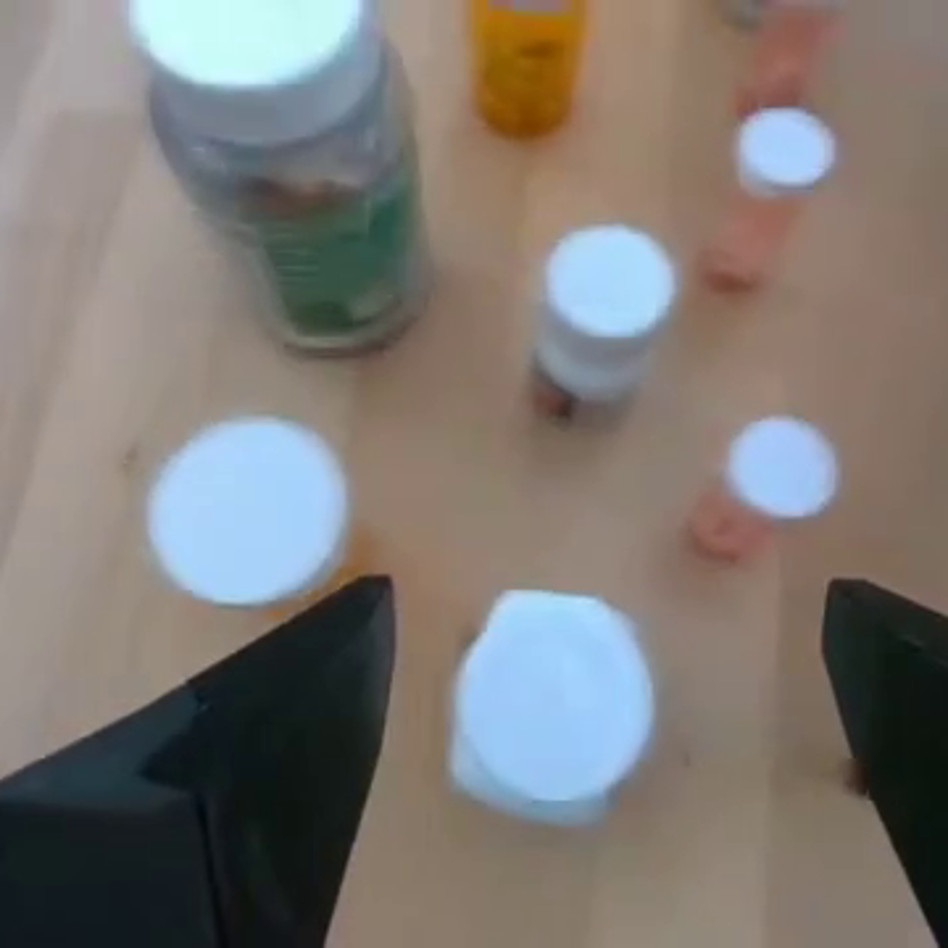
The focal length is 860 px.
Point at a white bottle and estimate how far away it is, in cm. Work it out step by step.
Position in the image: (556, 680)
Edge pixels: (454, 698), (650, 718)
Size in the image = √((650 − 454)² + (718 − 698)²) = 197 px
True size ≈ 3.8 cm
Depth = focal length × true size ÷ size in the image = 860 × 3.8 ÷ 197 = 16.6 cm
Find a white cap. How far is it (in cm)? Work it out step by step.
Position in the image: (251, 485)
Edge pixels: (148, 512), (346, 512)
Size in the image = 346 − 148 = 198 px
True size ≈ 4.3 cm
Depth = focal length × true size ÷ size in the image = 860 × 4.3 ÷ 198 = 18.7 cm
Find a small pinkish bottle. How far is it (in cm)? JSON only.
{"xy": [783, 143], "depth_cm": 23.4}
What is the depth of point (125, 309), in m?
0.280
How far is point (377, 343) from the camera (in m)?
0.274
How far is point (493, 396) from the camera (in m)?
0.275
